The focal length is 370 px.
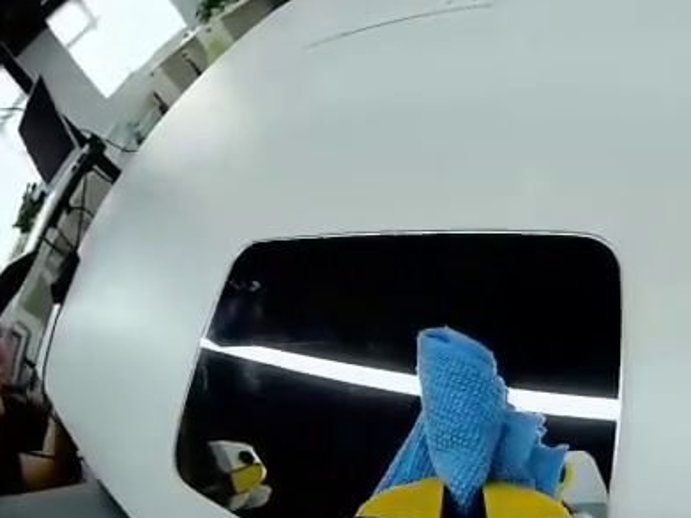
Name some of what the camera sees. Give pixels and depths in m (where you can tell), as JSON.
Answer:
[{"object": "dark rectangular mirror", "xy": [387, 327]}, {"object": "bunched blue cleaning cloth", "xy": [467, 407], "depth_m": 0.096}]

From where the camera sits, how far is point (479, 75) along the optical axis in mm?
256

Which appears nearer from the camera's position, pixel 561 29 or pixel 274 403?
pixel 274 403

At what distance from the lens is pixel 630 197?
143mm

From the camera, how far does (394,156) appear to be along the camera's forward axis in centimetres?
23.8

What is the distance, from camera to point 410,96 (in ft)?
0.909

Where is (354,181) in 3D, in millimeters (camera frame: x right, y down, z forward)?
(4, -51, 242)

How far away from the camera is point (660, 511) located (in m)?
0.070

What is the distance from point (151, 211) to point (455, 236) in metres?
0.401

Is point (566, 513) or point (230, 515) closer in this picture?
point (566, 513)

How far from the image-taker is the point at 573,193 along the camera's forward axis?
0.159 m

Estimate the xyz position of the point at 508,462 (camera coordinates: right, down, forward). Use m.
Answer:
(0.045, 0.059, 0.088)

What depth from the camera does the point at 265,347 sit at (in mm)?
195

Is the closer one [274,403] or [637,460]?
[637,460]

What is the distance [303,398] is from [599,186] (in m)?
0.181

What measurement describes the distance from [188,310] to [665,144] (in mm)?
334

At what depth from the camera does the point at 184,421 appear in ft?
0.665

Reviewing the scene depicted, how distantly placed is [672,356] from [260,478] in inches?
7.56
